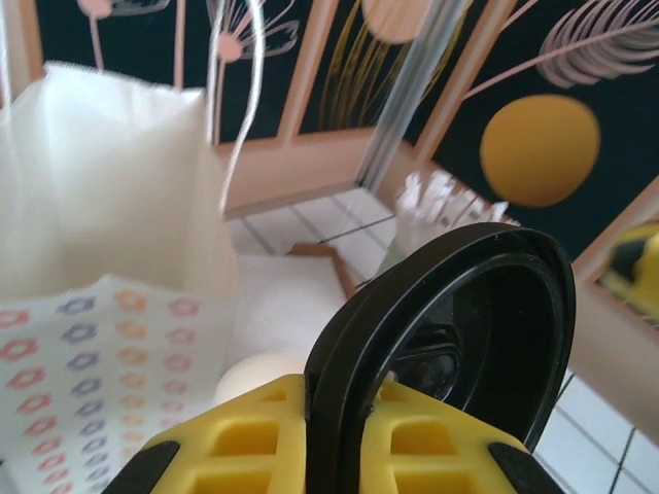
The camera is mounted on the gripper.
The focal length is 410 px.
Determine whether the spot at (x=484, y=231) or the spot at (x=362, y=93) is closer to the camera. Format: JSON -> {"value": "spot at (x=484, y=231)"}
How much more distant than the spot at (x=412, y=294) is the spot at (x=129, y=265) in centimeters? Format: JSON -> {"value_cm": 33.2}
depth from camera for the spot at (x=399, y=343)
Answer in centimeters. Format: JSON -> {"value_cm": 7.1}
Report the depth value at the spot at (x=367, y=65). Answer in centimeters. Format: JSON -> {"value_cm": 67.0}
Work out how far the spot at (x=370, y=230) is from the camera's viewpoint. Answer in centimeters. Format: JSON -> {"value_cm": 74.2}
